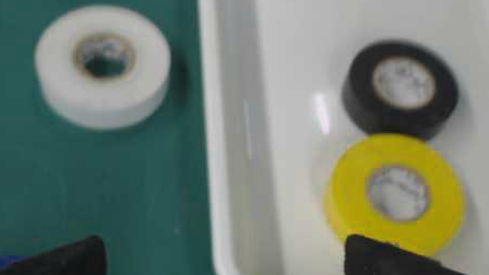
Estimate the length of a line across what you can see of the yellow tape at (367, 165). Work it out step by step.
Physical span ≈ 7.4 cm
Edges: (330, 180), (464, 204)
Apparent span = √((464 - 330)² + (204 - 180)²) = 136 px
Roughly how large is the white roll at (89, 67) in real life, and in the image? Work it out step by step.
Physical span ≈ 7.6 cm
Edges: (35, 67), (169, 67)
Apparent span = 169 - 35 = 134 px
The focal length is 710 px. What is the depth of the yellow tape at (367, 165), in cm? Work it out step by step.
Distance = focal length × physical span / apparent span = 710 × 7.4 / 136 = 38.6 cm
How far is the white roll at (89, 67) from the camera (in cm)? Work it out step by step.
Distance = focal length × physical span / apparent span = 710 × 7.6 / 134 = 40.3 cm
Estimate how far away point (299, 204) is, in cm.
39.9
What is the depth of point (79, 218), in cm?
37.9
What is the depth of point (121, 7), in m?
0.449
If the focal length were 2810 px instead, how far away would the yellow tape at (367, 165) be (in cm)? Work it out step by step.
Distance = focal length × physical span / apparent span = 2810 × 7.4 / 136 = 152.9 cm
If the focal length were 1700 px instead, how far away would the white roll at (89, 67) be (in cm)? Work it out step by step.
Distance = focal length × physical span / apparent span = 1700 × 7.6 / 134 = 96.4 cm
